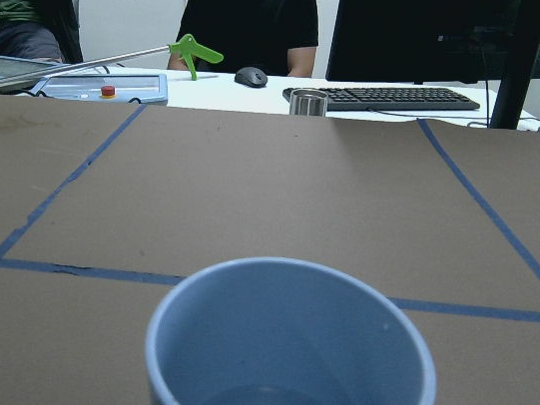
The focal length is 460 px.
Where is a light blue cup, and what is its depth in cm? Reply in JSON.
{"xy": [255, 336], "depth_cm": 16.9}
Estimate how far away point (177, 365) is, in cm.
15.3
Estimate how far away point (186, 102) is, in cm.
106.7
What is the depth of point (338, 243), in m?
0.37
